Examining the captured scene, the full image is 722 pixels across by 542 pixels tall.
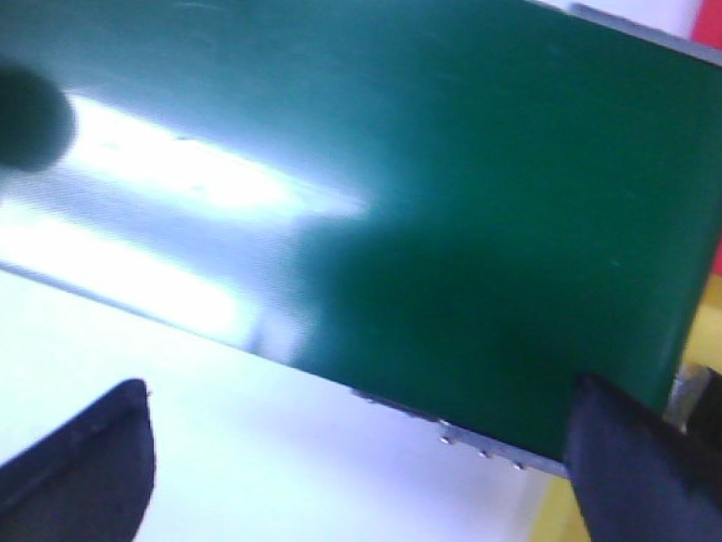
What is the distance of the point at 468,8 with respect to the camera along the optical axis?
0.703 ft

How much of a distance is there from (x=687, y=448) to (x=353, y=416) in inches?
8.52

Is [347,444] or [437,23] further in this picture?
[347,444]

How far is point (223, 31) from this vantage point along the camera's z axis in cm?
21.3

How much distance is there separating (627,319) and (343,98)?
129mm

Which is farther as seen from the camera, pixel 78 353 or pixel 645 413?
pixel 78 353

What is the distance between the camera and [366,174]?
8.58 inches

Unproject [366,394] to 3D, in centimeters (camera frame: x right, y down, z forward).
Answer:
(0.2, 4.5, 22.6)

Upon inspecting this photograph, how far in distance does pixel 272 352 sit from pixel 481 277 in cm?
8.0

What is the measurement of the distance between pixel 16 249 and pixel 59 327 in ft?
0.278

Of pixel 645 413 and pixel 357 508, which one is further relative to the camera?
pixel 357 508

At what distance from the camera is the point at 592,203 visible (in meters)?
0.220

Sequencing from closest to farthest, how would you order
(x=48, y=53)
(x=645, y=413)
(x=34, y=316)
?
(x=645, y=413)
(x=48, y=53)
(x=34, y=316)

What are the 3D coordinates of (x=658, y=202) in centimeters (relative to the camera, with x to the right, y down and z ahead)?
(10.6, -2.5, 22.0)

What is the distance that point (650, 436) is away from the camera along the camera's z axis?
0.092 meters

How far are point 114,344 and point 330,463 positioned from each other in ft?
0.383

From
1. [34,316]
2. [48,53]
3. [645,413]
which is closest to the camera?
[645,413]

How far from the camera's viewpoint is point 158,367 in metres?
0.293

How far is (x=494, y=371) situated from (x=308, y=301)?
72mm

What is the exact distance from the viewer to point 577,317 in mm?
222

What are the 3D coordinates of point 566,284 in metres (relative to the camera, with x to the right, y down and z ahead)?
(0.073, 0.005, 0.222)

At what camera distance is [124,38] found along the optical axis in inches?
8.39

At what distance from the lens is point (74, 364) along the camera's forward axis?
293 millimetres
